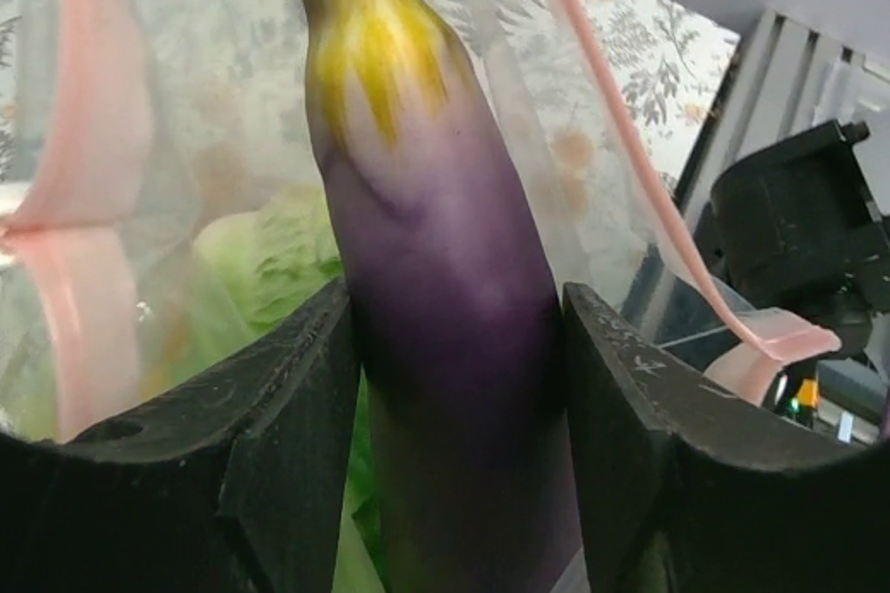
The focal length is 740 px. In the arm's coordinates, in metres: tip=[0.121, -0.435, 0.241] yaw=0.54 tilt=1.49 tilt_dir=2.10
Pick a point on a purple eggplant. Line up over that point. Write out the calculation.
Purple eggplant: pixel (445, 264)
Spot straight below the gripper: (461, 297)
Error right in the image ≈ -0.007 m
Error up in the image ≈ -0.008 m (as if seen from straight overhead; perspective puts the point's pixel above the landing spot)
Image right, in the arm's axes = (cos(yaw), sin(yaw)) = (cos(0.54), sin(0.54)) = (0.858, 0.514)
Image up, in the arm's axes = (-sin(yaw), cos(yaw)) = (-0.514, 0.858)
Move = error right × image right + error up × image up = -0.007 × (0.858, 0.514) + (-0.008) × (-0.514, 0.858) = (-0.002, -0.010) m
Goal = tip + move = (0.121, -0.435) + (-0.002, -0.010) = (0.119, -0.445) m
Distance to move = √((-0.002)² + (-0.010)²) = 0.010 m
Already lined up (within 0.02 m)? 0.010 < 0.02, so yes
